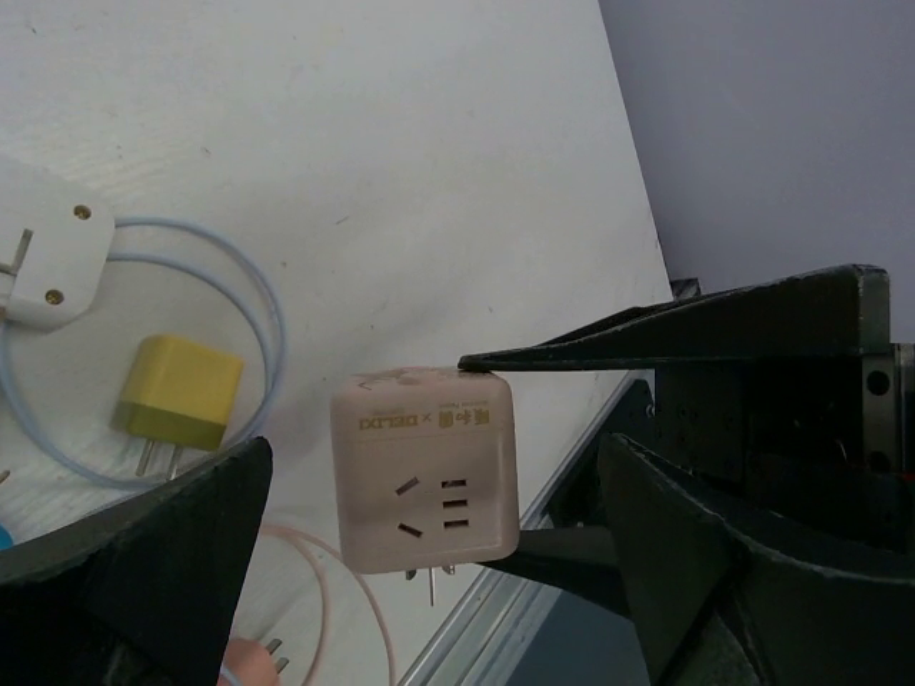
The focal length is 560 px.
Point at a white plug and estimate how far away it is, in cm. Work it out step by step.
Location: (55, 225)
Edge pixels: (57, 177), (57, 326)
Apparent size = 326 − 177 = 149 px
Physical size ≈ 5.8 cm
Distance = focal length × physical size ÷ apparent size = 560 × 5.8 ÷ 149 = 21.8 cm
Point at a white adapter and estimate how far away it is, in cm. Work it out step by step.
Location: (423, 435)
Edge pixels: (336, 474), (514, 461)
Apparent size = √((514 − 336)² + (474 − 461)²) = 178 px
Physical size ≈ 5.5 cm
Distance = focal length × physical size ÷ apparent size = 560 × 5.5 ÷ 178 = 17.3 cm
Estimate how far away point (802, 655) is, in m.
0.06
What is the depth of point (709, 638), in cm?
8.4
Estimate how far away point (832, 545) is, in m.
0.08
